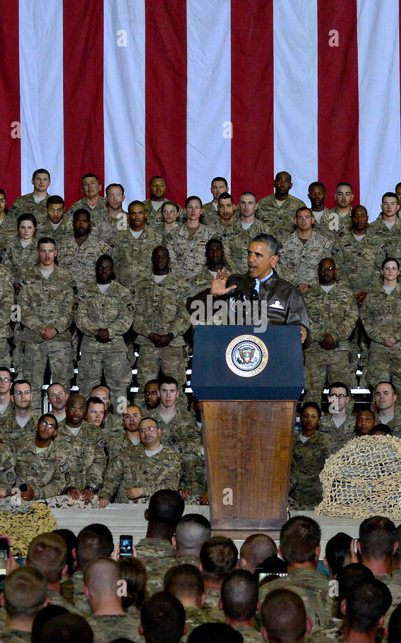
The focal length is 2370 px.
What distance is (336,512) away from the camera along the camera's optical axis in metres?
14.9

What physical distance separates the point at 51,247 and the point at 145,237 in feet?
3.63

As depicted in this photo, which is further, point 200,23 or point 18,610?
point 200,23

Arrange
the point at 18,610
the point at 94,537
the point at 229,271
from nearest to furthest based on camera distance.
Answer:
the point at 18,610 < the point at 94,537 < the point at 229,271

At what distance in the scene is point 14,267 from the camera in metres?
20.3

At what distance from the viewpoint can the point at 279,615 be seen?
7.50 metres

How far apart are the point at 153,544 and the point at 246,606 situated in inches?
100.0

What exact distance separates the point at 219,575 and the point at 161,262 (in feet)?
34.1

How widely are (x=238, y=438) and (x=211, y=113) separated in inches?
433

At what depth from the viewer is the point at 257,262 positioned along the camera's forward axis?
43.4 ft

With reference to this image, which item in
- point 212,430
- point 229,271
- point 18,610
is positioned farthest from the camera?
point 229,271

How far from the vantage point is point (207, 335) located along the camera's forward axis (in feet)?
42.3

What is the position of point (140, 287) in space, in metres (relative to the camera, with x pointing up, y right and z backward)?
(0.29, -0.50, -19.92)

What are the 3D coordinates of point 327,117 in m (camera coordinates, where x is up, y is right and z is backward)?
(1.99, 1.24, -23.15)

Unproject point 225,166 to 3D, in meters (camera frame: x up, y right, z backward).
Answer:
(1.53, 0.25, -23.34)

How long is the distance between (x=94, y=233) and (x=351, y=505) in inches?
265

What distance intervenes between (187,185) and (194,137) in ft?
1.59

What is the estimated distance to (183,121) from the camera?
76.6 ft

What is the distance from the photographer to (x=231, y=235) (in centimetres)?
2079

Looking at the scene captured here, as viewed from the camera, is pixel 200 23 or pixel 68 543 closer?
pixel 68 543

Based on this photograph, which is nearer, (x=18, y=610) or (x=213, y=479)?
(x=18, y=610)

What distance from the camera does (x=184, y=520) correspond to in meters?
10.5

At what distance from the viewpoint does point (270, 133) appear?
2323 cm
